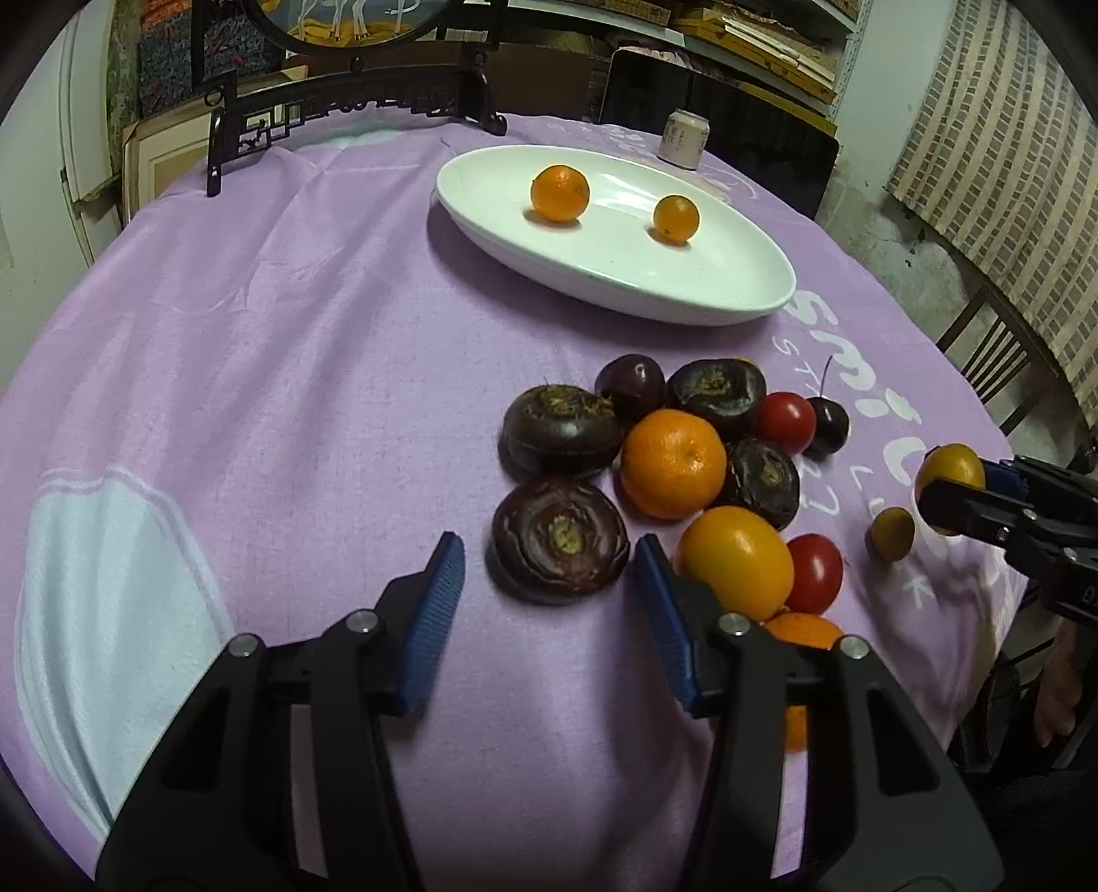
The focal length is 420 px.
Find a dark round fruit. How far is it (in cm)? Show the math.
Pixel: (558, 534)
Edge pixels: (497, 563), (619, 514)
Span in the image = sqrt((619 - 497)**2 + (563 - 514)**2) = 131 px
Physical span ~ 3.9 cm
Distance = focal length * physical span / span in the image = 420 * 3.9 / 131 = 12.5 cm
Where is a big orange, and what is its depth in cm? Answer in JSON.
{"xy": [806, 630], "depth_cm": 9.9}
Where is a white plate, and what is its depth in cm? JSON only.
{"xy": [729, 274], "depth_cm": 27.5}
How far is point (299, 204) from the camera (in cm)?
24.1
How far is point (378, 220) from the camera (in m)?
0.233
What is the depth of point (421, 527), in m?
0.125
